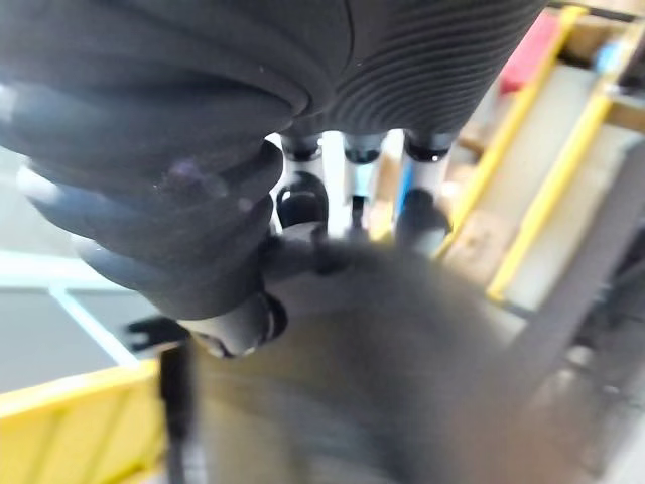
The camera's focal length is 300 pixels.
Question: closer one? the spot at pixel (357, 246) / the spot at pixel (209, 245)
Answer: The spot at pixel (209, 245)

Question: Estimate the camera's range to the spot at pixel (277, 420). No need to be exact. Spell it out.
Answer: Ninety-three millimetres

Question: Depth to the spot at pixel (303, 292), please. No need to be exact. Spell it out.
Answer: Ninety-five millimetres

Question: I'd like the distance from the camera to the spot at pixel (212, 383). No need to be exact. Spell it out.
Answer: One hundred six millimetres

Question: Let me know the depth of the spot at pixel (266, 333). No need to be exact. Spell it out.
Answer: Eighty-seven millimetres

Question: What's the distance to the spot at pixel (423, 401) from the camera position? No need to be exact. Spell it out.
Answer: Seventy-nine millimetres

